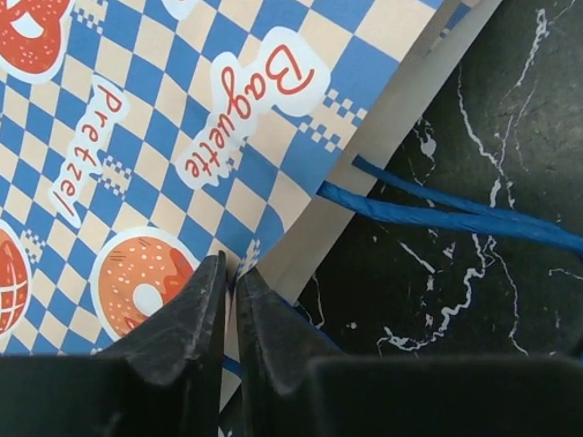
what depth is the spot at pixel (x=269, y=231) at
(Unit: centimetres)
About 13.2 centimeters
What is the direct line distance between the spot at pixel (x=164, y=225) and the spot at pixel (x=522, y=155) in centimetres?
About 13.1 centimeters
Is the spot at pixel (x=539, y=151) less than 38 centimeters from the camera?
Yes
Say how far the spot at pixel (x=539, y=151) is from the spot at pixel (x=36, y=196). (Unit: centimetres)
About 17.8 centimeters
distance from camera to the spot at pixel (x=226, y=151) in centimetres?
About 13.3 centimeters
The spot at pixel (x=269, y=231) and the spot at pixel (x=164, y=20): distance in centimetres?
About 6.4 centimeters
How far back from the lens is the spot at pixel (x=164, y=20) in centimetres?
About 13.2 centimeters
